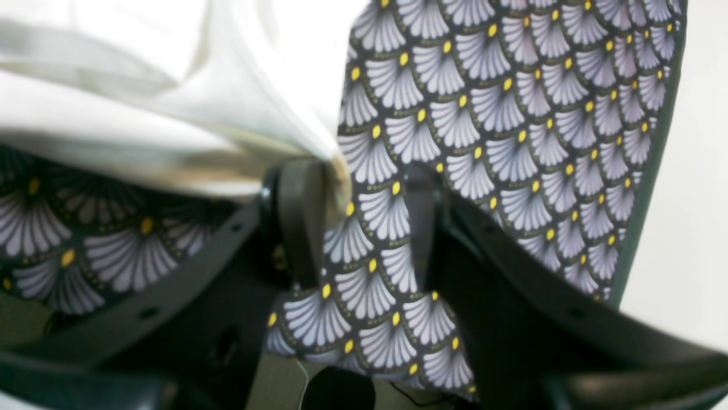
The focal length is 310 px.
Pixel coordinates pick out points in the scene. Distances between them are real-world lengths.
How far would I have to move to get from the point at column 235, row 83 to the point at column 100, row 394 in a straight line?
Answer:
10.2 cm
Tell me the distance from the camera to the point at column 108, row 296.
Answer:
11.7 cm
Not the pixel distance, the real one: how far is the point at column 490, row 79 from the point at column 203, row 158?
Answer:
15.0 cm
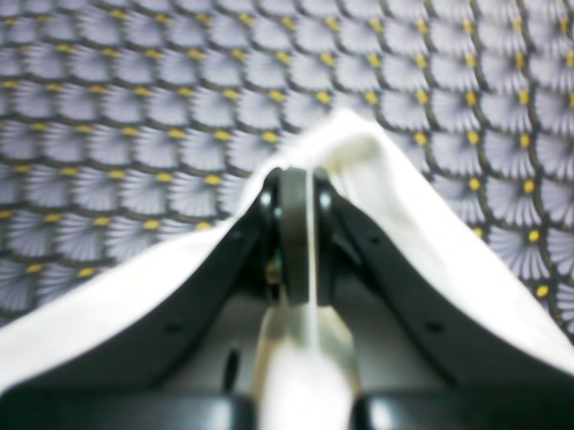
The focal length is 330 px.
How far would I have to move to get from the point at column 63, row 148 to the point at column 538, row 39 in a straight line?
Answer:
30.1 cm
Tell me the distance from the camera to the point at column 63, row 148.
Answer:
20.3 cm
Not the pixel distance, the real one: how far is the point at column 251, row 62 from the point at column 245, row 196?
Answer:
8.8 cm
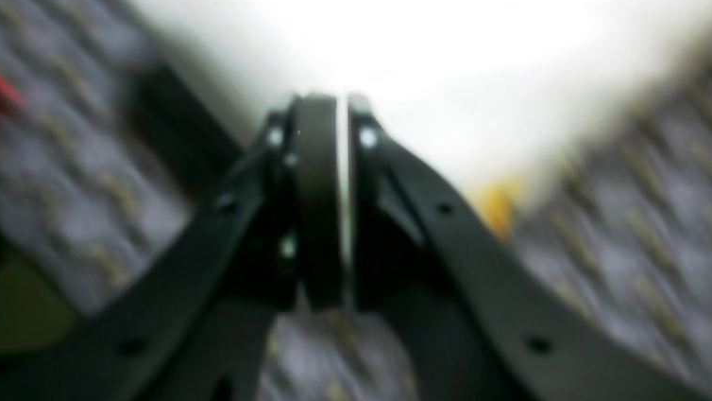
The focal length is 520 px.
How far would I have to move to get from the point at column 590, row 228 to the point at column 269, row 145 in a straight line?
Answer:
14.1 cm
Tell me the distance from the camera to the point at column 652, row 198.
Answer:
19.7 cm
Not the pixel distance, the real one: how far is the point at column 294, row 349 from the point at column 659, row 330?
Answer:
12.6 cm
